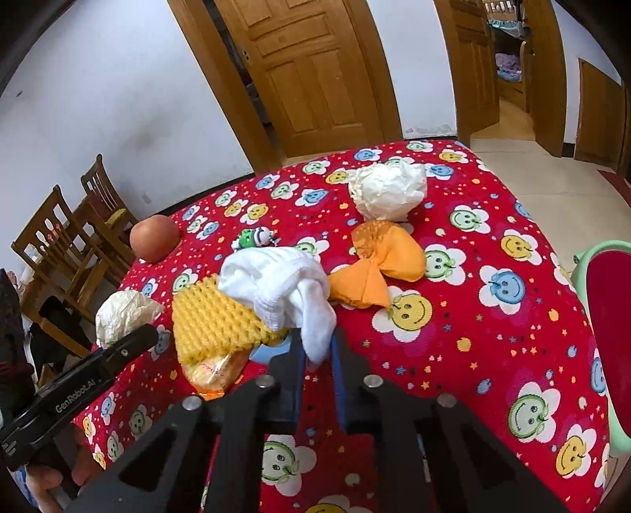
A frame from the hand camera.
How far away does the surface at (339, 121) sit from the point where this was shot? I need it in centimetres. about 138.6cm
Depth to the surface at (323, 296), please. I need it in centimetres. about 12.1cm
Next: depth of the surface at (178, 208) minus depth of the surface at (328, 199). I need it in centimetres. about 154.0cm
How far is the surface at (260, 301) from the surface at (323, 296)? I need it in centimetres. about 3.1cm
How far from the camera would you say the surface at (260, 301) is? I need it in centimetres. about 11.7cm
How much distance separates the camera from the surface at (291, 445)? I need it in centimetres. about 11.2cm
